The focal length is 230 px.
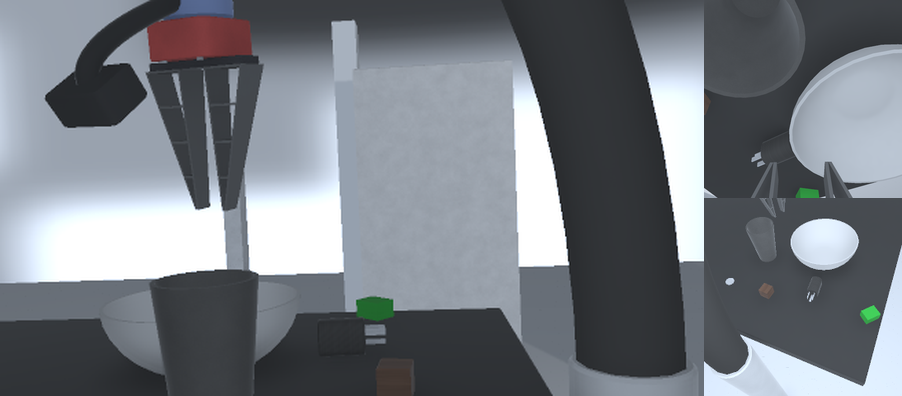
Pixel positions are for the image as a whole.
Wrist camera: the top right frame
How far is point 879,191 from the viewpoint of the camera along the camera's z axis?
68.88 inches

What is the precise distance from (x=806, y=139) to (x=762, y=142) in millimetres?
80

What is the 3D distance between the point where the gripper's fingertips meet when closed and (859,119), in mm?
198

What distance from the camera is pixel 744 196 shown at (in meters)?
0.398

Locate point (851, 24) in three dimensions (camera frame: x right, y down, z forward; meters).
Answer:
(0.047, -0.071, 0.221)

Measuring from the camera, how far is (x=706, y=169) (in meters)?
0.344

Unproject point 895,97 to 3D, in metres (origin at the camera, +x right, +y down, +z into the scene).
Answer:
(0.111, -0.001, 0.275)

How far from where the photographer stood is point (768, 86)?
0.131 m

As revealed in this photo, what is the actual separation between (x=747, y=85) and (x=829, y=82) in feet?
0.430

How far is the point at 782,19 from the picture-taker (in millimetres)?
171

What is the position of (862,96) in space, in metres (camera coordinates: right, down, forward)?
(0.071, -0.002, 0.272)

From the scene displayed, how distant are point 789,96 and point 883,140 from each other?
13.5 centimetres

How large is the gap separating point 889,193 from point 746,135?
1.773m

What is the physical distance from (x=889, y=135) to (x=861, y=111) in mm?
50

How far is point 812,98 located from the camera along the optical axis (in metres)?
0.252

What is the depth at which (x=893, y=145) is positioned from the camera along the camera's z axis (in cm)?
29.2

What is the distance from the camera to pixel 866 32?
0.745ft

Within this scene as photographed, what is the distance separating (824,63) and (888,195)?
1.847m

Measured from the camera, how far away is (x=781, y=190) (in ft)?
1.288
